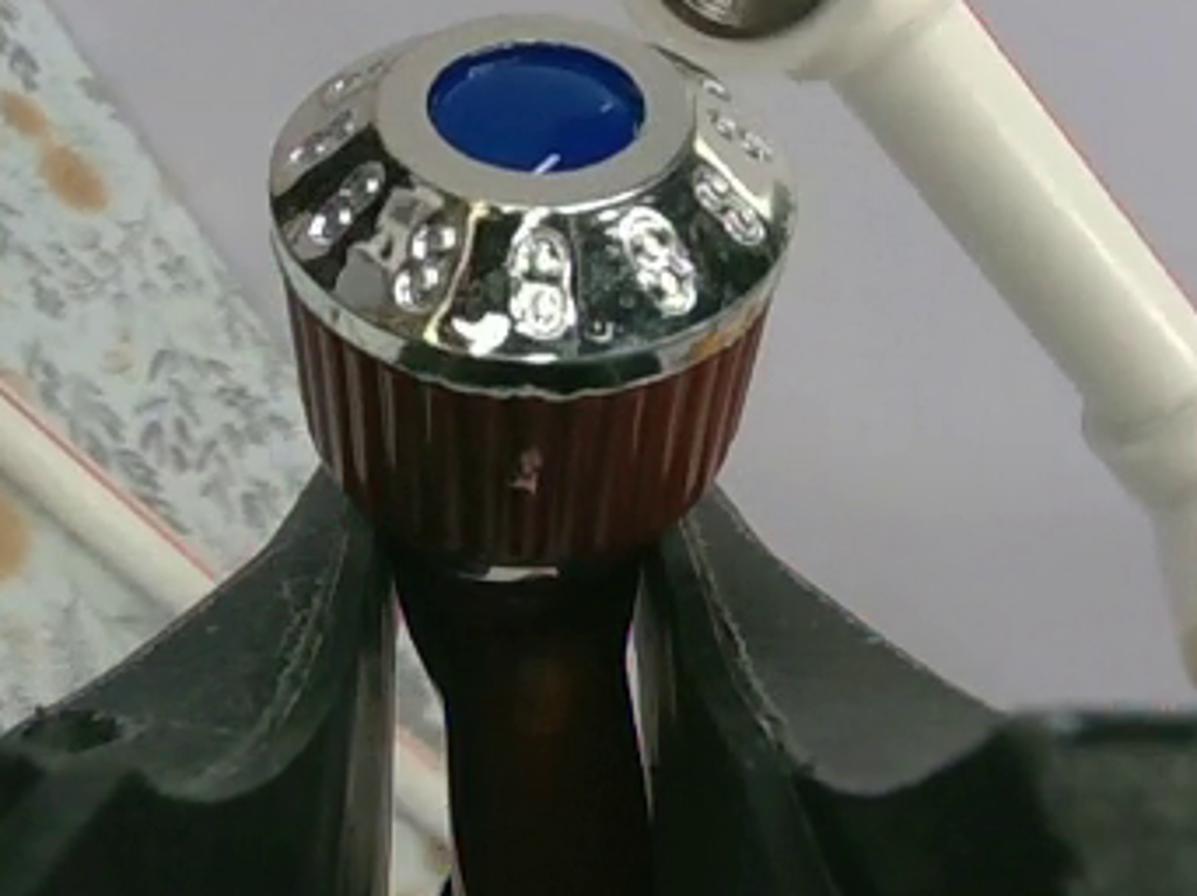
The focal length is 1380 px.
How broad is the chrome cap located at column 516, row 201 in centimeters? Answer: 3.9 cm
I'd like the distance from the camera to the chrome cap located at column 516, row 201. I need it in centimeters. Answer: 9.6 cm
